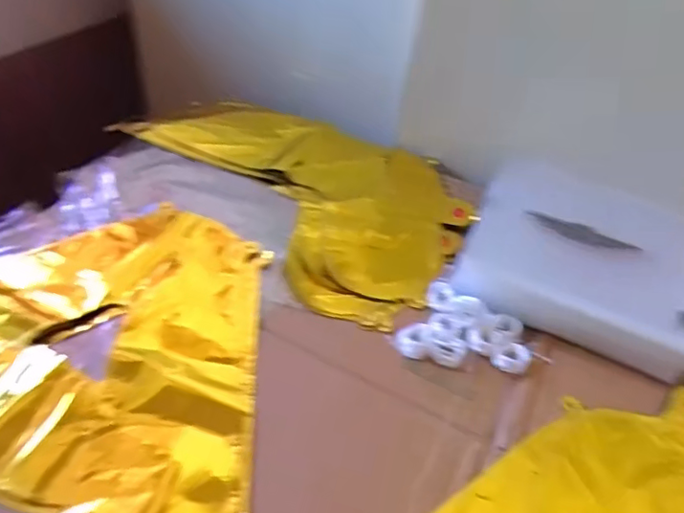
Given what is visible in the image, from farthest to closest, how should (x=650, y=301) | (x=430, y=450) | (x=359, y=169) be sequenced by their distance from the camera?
(x=359, y=169)
(x=650, y=301)
(x=430, y=450)

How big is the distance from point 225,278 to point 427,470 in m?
0.240

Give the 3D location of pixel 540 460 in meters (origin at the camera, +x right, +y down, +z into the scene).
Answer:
(0.146, 0.150, 0.430)

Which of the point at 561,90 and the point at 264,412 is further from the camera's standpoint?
the point at 561,90

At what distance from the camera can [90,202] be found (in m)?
0.609

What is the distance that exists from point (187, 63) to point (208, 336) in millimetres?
702

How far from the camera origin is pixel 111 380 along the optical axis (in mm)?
442

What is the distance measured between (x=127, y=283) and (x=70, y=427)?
147 millimetres

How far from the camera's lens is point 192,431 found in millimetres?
427

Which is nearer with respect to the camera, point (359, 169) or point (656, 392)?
point (656, 392)

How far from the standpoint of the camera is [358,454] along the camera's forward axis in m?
0.428

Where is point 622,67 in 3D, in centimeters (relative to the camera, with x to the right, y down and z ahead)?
(34.1, -23.0, 71.2)

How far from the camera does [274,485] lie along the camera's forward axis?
39.8cm

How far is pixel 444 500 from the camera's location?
1.332ft

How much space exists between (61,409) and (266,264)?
210 millimetres

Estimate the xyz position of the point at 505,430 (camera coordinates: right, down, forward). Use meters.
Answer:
(0.125, 0.133, 0.448)

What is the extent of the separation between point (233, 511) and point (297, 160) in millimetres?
411

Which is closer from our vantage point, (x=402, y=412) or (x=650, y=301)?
(x=402, y=412)

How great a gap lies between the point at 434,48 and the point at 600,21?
19.8 centimetres

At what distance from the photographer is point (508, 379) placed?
1.586 ft

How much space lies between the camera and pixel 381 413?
0.452 meters

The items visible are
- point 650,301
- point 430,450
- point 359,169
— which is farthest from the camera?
point 359,169

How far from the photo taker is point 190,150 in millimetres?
708
